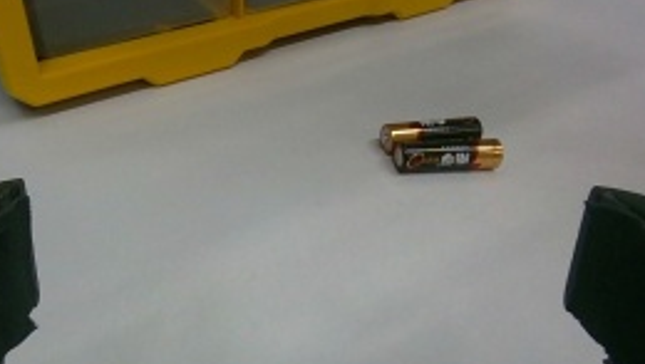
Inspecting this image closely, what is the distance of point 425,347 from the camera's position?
0.192 m

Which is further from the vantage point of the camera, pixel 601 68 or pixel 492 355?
pixel 601 68

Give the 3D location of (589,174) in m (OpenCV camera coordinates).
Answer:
(0.128, -0.004, 0.280)

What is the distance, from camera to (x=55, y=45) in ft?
0.833

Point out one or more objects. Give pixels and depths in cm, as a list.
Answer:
- yellow organizer (135, 65): 27.8 cm

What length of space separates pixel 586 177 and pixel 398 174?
0.305ft

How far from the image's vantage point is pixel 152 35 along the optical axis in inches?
11.25

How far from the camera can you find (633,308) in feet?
0.251

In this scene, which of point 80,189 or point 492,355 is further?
point 80,189

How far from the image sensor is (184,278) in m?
0.199

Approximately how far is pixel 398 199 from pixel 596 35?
0.817ft

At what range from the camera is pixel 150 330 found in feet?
0.592

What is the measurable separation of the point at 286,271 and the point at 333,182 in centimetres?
5.8

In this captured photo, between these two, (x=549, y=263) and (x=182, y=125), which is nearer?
(x=549, y=263)

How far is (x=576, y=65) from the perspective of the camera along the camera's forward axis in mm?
369

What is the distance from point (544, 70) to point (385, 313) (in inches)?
8.98

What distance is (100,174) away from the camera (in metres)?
0.235

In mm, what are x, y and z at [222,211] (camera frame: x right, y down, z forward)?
(-43, 13, 228)
